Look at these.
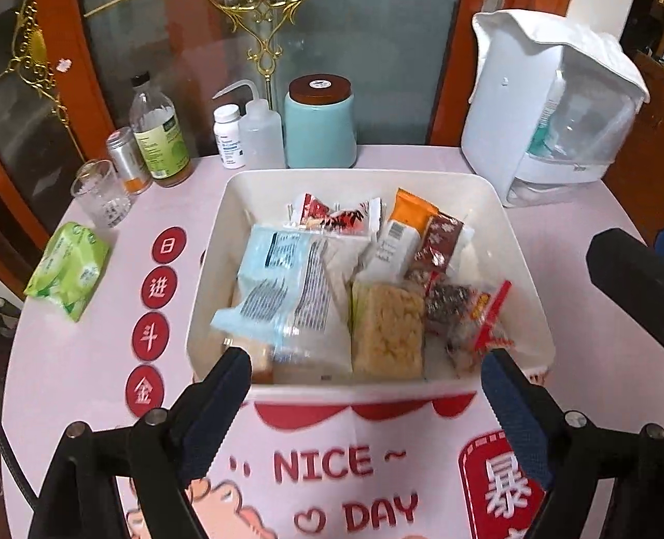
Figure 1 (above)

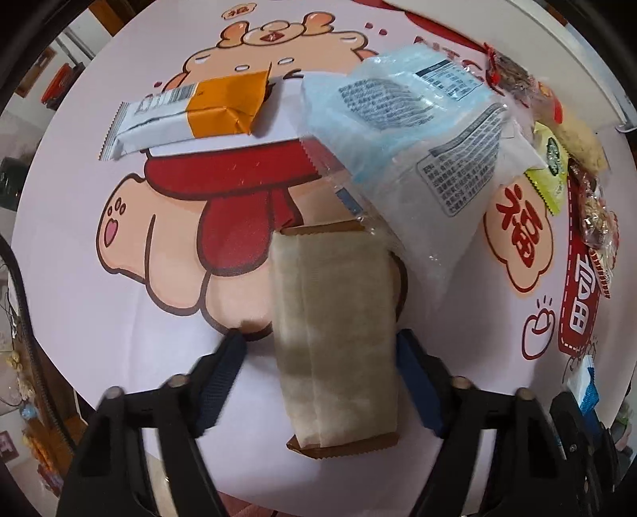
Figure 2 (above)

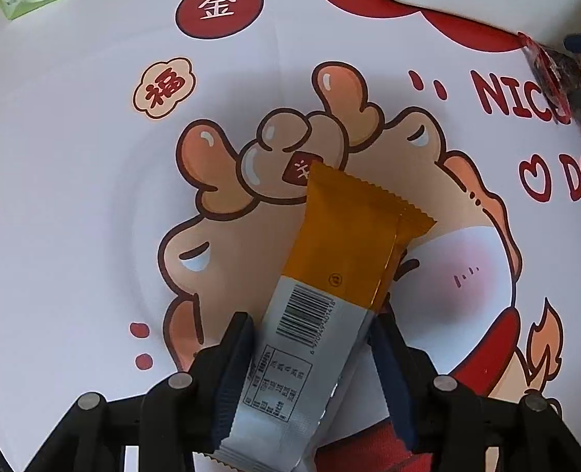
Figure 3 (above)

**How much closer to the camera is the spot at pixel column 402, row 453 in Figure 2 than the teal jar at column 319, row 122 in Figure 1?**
28 centimeters

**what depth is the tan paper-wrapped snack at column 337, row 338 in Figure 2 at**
10 centimeters

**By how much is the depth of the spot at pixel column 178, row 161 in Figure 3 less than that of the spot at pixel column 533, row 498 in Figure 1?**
8 centimeters

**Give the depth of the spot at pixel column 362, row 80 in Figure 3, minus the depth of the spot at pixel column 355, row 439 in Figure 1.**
-12 centimeters

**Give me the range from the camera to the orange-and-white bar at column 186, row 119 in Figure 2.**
11 centimeters

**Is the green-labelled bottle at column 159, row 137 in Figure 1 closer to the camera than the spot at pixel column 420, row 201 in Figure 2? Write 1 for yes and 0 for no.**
0

